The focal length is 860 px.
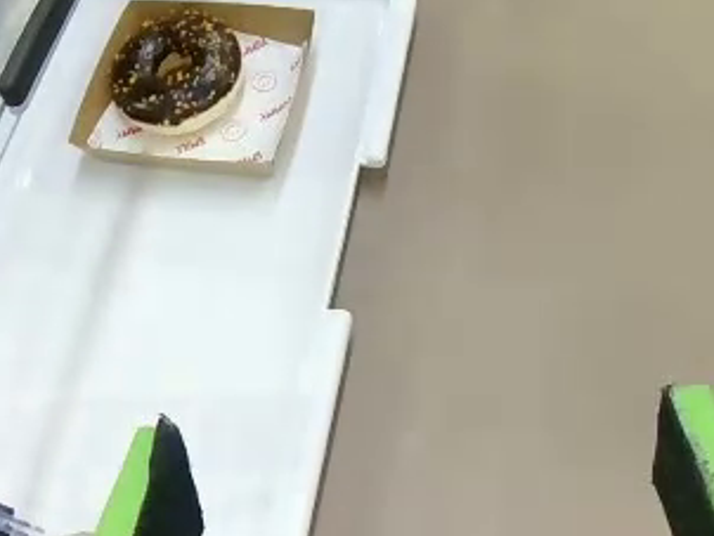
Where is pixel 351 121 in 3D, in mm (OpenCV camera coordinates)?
(-4, -95, 553)

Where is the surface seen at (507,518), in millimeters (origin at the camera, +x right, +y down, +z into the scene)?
(81, 137, 448)

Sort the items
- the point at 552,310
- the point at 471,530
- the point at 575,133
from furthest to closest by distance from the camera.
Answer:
the point at 575,133 > the point at 552,310 > the point at 471,530

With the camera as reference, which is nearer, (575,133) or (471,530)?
(471,530)

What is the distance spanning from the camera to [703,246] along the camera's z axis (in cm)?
50.7

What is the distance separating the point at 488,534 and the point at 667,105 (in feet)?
1.024

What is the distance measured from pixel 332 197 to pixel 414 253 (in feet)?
0.205

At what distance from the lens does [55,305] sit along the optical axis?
51.3cm

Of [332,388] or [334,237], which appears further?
[334,237]

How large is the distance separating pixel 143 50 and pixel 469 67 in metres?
0.225

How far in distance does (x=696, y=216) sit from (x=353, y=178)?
22.0 cm

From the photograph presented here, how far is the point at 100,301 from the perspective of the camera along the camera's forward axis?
20.16 inches

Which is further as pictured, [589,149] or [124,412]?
[589,149]

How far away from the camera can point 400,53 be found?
55.5 cm

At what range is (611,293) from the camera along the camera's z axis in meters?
0.499

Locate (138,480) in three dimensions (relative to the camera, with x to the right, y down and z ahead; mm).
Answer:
(-33, 33, 124)

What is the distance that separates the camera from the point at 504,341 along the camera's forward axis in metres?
0.492

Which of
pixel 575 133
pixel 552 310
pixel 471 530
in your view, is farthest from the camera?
pixel 575 133

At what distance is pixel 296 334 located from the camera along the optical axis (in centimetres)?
49.2

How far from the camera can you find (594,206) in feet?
1.721

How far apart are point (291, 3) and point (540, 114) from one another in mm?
198

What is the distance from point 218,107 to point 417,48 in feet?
0.483

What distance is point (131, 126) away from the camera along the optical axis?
555mm
